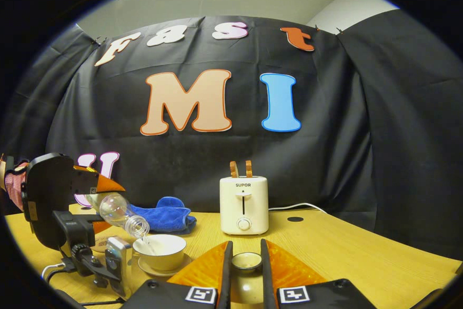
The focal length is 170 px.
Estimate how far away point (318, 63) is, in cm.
65.4
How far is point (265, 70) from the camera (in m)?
0.63
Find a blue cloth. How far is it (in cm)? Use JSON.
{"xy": [168, 218], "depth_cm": 41.9}
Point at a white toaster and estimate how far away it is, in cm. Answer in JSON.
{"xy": [242, 190], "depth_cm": 41.3}
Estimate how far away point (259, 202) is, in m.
0.42
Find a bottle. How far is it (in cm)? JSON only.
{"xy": [109, 203], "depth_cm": 21.7}
